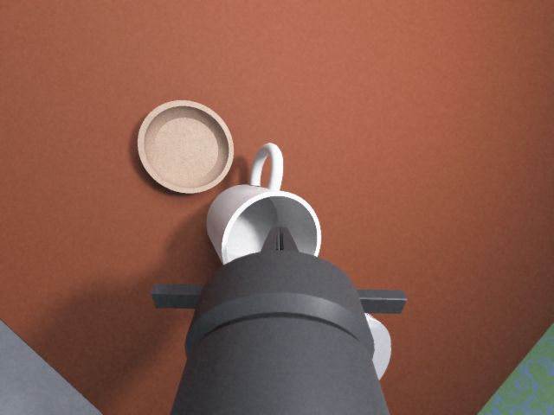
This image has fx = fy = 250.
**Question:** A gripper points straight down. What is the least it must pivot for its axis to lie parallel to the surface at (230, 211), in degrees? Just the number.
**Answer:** 0

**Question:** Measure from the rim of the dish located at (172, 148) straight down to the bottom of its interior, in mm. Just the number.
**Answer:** 14

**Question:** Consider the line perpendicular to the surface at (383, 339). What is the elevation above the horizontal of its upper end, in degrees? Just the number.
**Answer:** 89

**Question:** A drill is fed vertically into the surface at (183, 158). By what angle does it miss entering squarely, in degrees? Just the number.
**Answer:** 0

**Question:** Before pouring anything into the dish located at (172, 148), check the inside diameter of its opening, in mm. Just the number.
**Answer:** 71

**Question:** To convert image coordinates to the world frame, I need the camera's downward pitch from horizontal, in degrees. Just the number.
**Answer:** 65

